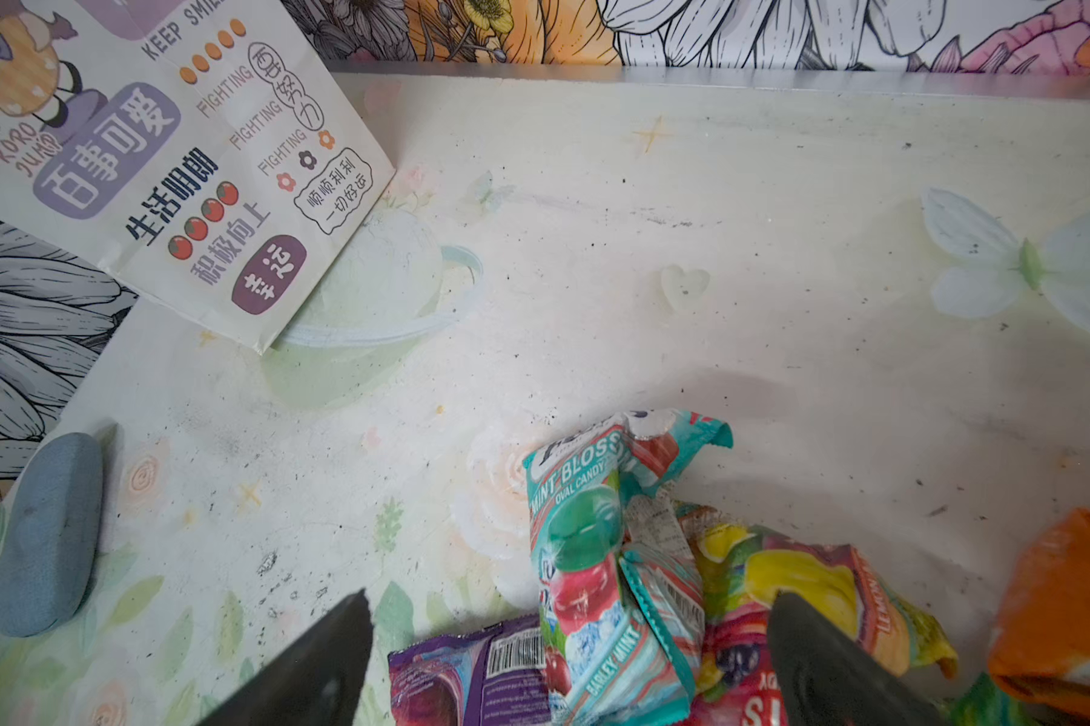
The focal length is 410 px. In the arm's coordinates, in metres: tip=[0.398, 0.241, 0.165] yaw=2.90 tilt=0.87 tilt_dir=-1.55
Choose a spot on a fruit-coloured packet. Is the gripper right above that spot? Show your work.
Fruit-coloured packet: pixel (624, 624)
Where the gripper would land: (618, 590)
Error right in the picture ≈ 0.002 m
Error up in the picture ≈ -0.011 m
Picture right, in the arm's axes = (cos(yaw), sin(yaw)) = (cos(2.90), sin(2.90)) = (-0.971, 0.239)
Picture up, in the arm's axes = (-sin(yaw), cos(yaw)) = (-0.239, -0.971)
Move = error right × picture right + error up × picture up = 0.002 × (-0.971, 0.239) + (-0.011) × (-0.239, -0.971) = (0.001, 0.011) m
Goal = tip + move = (0.398, 0.241) + (0.001, 0.011) = (0.399, 0.252) m
Distance to move = √(0.001² + 0.011²) = 0.011 m
Lined up (within 0.02 m)? 0.011 < 0.02, so yes
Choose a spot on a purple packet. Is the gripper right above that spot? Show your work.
Purple packet: pixel (462, 679)
Where the gripper would land: (618, 590)
Error right in the picture ≈ -0.091 m
Error up in the picture ≈ -0.044 m
Picture right, in the arm's axes = (cos(yaw), sin(yaw)) = (cos(2.90), sin(2.90)) = (-0.971, 0.239)
Picture up, in the arm's axes = (-sin(yaw), cos(yaw)) = (-0.239, -0.971)
Move = error right × picture right + error up × picture up = -0.091 × (-0.971, 0.239) + (-0.044) × (-0.239, -0.971) = (0.099, 0.021) m
Goal = tip + move = (0.398, 0.241) + (0.099, 0.021) = (0.497, 0.262) m
Distance to move = √(0.099² + 0.021²) = 0.101 m
Lined up (within 0.02 m)? 0.101 ≥ 0.02, so no
